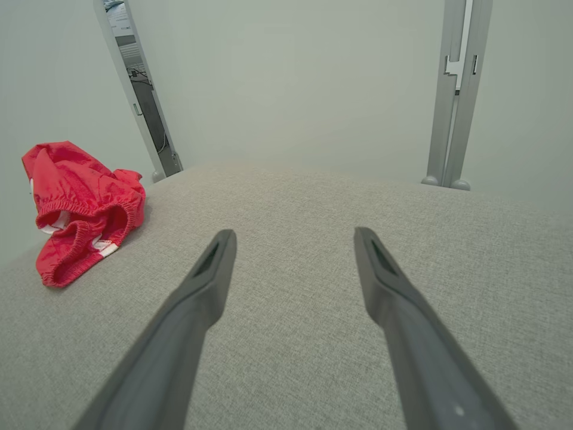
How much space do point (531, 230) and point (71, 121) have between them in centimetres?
99.7

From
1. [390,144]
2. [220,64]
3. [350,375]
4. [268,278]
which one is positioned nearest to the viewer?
[350,375]

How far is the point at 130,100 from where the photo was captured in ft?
2.93

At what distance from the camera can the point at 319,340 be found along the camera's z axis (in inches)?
8.80

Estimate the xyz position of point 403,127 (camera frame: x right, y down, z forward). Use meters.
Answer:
(0.278, -0.208, 0.706)

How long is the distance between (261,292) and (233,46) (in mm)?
818

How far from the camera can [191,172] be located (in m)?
0.61

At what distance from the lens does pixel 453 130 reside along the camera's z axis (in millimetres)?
650

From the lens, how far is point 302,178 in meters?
0.48

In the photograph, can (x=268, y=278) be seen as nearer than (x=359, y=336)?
No

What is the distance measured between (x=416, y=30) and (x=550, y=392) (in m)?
0.65

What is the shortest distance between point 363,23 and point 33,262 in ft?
2.48

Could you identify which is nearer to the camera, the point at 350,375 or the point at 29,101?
the point at 350,375

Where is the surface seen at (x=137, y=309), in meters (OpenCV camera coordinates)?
(-0.145, 0.092, 0.286)

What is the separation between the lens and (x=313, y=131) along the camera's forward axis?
848 mm

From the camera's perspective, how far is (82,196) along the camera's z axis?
394mm

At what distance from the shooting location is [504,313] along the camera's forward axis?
21.8cm

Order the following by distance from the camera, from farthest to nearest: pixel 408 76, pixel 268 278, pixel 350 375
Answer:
pixel 408 76 → pixel 268 278 → pixel 350 375

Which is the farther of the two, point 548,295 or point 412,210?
point 412,210

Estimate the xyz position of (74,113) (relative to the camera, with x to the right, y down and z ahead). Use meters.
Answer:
(-0.574, -0.275, 0.778)

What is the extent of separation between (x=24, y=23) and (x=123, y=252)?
707 millimetres

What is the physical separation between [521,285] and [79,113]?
0.99 m

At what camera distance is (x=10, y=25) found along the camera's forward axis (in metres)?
0.63
